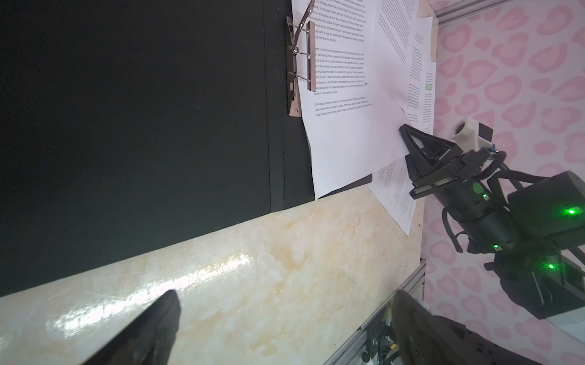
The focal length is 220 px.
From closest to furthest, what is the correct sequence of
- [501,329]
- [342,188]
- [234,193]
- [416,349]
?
1. [416,349]
2. [234,193]
3. [342,188]
4. [501,329]

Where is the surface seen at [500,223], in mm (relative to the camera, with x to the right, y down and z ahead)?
(272, 50, 303)

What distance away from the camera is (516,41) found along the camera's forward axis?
59.9 centimetres

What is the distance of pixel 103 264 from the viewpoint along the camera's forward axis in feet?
0.487

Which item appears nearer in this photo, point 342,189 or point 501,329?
point 342,189

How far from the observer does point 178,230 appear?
0.182 m

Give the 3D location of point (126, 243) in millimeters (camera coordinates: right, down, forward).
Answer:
(-120, 41, 157)

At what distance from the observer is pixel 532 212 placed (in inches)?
10.72

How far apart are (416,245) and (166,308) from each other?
2.436 ft

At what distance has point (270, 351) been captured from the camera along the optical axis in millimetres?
277

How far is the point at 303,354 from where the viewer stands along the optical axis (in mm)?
327

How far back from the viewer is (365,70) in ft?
1.247

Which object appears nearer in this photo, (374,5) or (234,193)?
(234,193)

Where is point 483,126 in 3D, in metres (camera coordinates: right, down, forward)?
(0.301, -0.084, 0.361)

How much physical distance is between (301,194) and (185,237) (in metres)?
0.147

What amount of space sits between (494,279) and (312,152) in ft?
2.387

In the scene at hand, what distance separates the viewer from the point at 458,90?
0.689 m

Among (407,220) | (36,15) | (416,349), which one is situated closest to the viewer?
(416,349)

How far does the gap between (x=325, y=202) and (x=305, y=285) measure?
0.112 m

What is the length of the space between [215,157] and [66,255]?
11.6 centimetres

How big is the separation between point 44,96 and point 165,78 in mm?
69

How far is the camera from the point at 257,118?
8.99 inches
